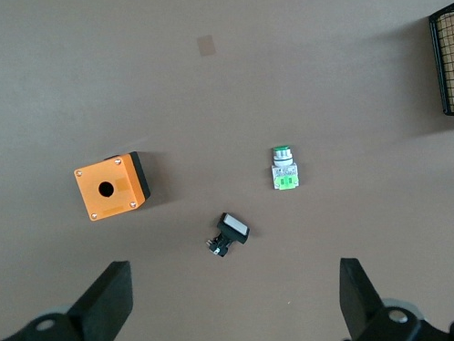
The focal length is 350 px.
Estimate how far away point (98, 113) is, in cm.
54.5
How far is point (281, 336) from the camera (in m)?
0.585
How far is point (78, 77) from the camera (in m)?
0.539
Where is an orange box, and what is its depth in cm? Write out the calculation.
Position in the image: (112, 184)
Endpoints: (104, 160), (122, 212)
Size in pixels = √((122 - 104)² + (212 - 160)²) = 55 px
Actual size ≈ 7.7 cm
Distance from the camera = focal length · actual size / size in pixels = 350 · 7.7 / 55 = 49.0 cm
